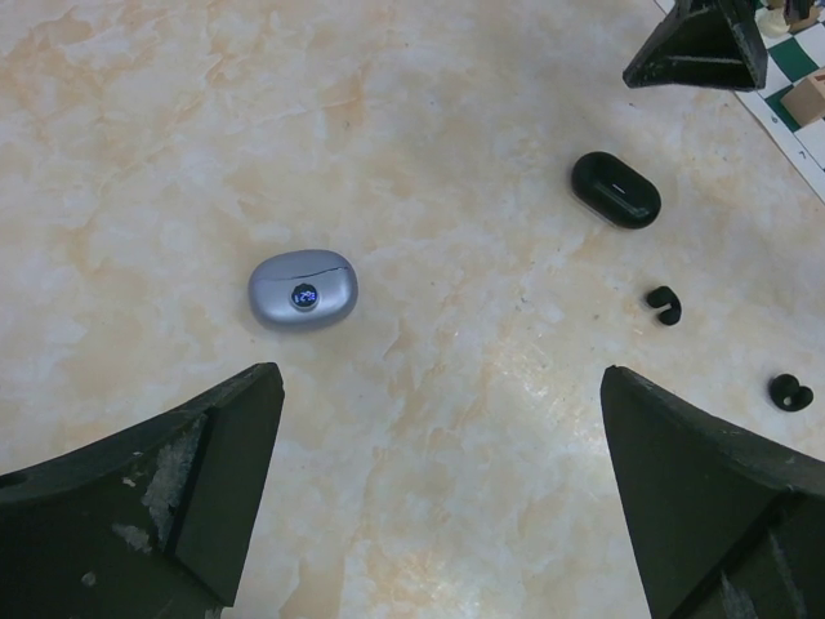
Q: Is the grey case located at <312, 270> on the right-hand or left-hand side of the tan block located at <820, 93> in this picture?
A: left
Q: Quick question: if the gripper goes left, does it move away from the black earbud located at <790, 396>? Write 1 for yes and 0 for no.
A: 1
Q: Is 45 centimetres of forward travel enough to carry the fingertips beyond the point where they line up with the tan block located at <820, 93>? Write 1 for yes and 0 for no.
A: 1
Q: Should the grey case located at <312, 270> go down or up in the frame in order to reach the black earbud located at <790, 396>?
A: down
